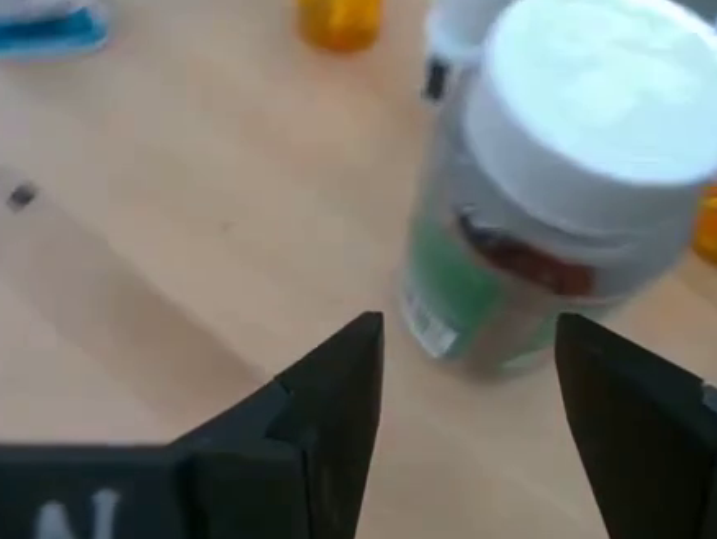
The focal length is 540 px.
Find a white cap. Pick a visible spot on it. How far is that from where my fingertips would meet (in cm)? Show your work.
Where the fingertips would meet: pixel (476, 342), depth ≈ 10.9 cm
White cap: pixel (609, 123), depth ≈ 8.5 cm
Ahead = object depth − fingertip depth = 8.5 − 10.9 = -2.4 cm
Right of the fingertips ≈ 1.9 cm
Down from the fingertips ≈ -3.9 cm
Straight-line distance = √(ahead² + right² + down²) = √((-2.4)² + 1.9² + (-3.9)²) = 5.0 cm
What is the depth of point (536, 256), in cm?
10.1
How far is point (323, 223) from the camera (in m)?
0.204
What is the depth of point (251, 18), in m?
0.246
